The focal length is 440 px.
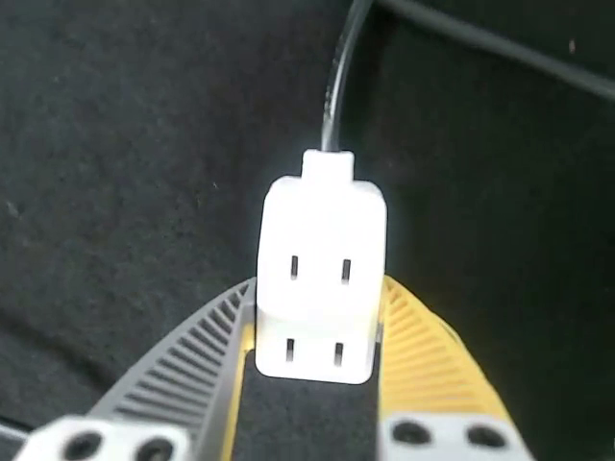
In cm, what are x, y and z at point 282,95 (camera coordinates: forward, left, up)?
(10.8, 0.4, 3.2)

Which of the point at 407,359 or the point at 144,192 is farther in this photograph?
the point at 144,192

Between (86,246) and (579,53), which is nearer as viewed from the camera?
(579,53)

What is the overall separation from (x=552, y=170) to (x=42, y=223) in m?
0.134

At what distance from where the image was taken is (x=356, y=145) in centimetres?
11.0

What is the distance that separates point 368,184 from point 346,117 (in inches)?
0.74

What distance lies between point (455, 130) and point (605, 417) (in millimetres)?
98

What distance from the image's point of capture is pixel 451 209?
0.371 ft

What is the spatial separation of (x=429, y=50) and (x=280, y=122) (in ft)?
0.127

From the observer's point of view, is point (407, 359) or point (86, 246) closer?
point (407, 359)

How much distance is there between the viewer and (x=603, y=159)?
0.107 m

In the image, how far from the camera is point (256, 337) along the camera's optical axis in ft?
0.361

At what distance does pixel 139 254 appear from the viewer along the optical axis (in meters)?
0.121

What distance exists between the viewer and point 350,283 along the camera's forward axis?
0.333 feet

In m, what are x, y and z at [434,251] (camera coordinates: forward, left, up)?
(0.117, -0.037, -0.007)

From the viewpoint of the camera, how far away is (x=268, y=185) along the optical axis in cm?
11.4

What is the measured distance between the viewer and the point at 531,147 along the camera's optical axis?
10.7 cm

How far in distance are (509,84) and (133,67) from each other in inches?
3.57

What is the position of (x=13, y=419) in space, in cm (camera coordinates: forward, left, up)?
(14.0, 9.1, -6.2)

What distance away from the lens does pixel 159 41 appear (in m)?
0.106

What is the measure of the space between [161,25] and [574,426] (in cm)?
15.9
